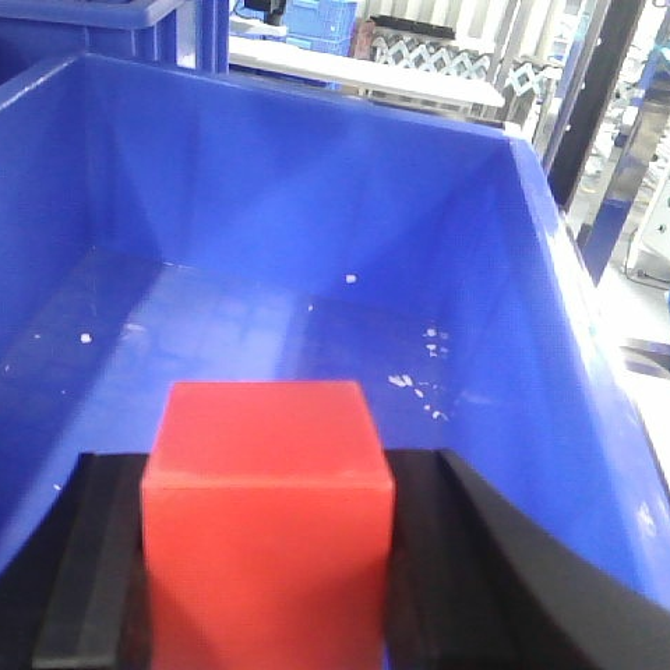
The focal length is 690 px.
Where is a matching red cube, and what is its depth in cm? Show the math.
Location: (267, 510)
Opposite edges: (143, 525), (391, 525)
Apparent span = 391 − 143 = 248 px
Actual span ≈ 3.3 cm
Distance from the camera = focal length × actual span / apparent span = 690 × 3.3 / 248 = 9.2 cm
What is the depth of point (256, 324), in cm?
55.4
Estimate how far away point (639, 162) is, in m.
0.831
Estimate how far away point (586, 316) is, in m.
0.318
